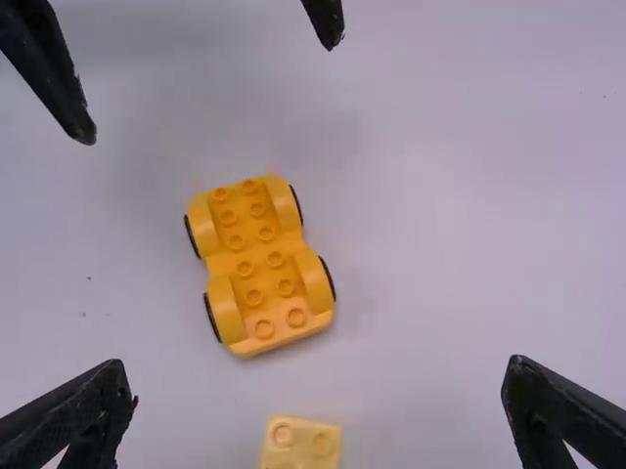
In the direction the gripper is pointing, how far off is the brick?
1.3 in
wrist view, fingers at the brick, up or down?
down
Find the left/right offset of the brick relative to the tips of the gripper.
left: 0.2 in
